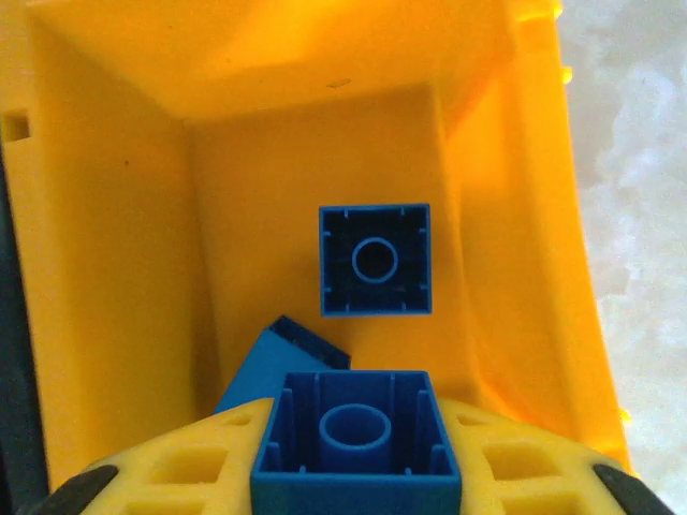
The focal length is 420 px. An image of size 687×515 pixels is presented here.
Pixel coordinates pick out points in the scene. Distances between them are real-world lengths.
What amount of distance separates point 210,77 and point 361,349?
10.6 centimetres

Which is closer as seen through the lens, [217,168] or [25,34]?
[25,34]

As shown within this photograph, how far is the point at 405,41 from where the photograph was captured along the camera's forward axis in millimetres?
123

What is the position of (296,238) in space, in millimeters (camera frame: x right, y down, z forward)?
(-18, -9, 163)

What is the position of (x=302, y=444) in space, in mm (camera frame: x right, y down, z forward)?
(-9, 39, 89)

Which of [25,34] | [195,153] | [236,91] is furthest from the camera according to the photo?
[195,153]

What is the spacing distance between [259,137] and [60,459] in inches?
4.71

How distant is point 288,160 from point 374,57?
0.166 ft

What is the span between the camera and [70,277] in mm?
92

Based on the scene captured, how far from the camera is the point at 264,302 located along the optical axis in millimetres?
163

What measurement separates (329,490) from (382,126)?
5.17 inches

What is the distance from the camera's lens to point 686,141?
0.156 m

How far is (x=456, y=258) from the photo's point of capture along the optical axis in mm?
159

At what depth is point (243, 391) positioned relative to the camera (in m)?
0.131

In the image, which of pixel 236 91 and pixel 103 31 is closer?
pixel 103 31

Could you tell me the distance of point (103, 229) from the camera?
0.104m

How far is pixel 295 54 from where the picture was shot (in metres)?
0.123
